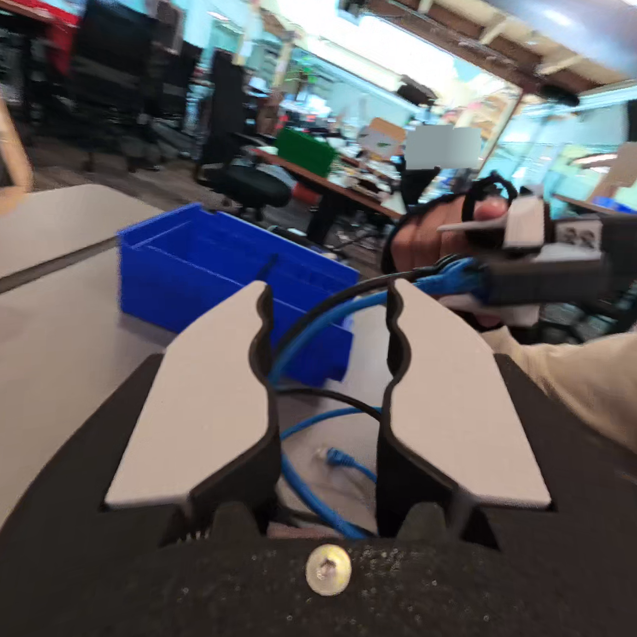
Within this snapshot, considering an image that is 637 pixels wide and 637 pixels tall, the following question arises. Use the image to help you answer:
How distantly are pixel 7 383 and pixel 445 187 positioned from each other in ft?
14.922

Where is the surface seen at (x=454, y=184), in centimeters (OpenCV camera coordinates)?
(159.0, -154.8, 417.2)

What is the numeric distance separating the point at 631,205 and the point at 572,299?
16.369 ft

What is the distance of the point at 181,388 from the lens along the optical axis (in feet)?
0.276

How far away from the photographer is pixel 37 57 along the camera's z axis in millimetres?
2640

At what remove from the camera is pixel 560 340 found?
10.605ft

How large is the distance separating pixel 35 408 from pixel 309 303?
39.0 cm

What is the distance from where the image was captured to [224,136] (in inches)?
80.53

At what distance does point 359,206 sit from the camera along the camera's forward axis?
71.07 inches

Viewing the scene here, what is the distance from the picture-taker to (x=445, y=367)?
0.087 metres

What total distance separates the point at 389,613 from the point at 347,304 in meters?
0.156

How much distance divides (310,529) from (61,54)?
314.3 centimetres

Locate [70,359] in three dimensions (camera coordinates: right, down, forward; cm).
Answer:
(-24.0, 4.0, 37.4)

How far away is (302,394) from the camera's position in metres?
0.450

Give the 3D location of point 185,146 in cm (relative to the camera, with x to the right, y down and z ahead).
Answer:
(-145.5, -191.4, 415.0)

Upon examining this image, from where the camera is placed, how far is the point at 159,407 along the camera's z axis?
79 millimetres

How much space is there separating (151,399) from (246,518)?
1.39 inches

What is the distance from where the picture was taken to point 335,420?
44.1cm
